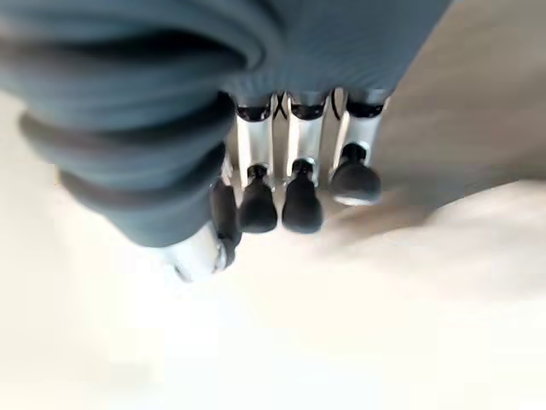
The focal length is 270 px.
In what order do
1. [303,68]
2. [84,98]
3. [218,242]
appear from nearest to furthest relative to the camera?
[84,98]
[303,68]
[218,242]

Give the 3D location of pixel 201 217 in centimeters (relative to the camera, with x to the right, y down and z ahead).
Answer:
(-1.7, 0.0, 7.9)

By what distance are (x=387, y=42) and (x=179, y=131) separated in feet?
0.189

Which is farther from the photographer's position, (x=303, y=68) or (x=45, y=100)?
(x=303, y=68)

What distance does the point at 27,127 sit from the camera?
5.4cm

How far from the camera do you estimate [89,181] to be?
6.1 centimetres

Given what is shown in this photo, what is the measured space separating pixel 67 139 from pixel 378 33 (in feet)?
0.238

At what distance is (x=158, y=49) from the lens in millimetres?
46

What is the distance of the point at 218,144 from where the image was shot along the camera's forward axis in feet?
0.225

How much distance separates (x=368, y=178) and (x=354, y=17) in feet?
0.224

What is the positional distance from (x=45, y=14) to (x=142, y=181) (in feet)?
0.101

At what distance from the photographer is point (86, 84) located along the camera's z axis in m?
0.044

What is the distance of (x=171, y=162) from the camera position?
0.193 ft

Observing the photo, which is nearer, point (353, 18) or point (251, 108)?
point (353, 18)

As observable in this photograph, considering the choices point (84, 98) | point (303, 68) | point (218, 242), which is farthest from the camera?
point (218, 242)

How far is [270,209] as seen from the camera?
0.123 metres

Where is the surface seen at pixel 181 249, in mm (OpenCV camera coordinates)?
(-24, 10, 82)

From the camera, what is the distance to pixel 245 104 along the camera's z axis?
11.7cm

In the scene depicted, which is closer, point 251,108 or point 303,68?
point 303,68

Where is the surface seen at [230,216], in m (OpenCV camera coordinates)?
(-0.014, -0.001, 0.127)

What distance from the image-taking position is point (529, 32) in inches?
10.63

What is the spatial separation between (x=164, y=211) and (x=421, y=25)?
0.077 metres
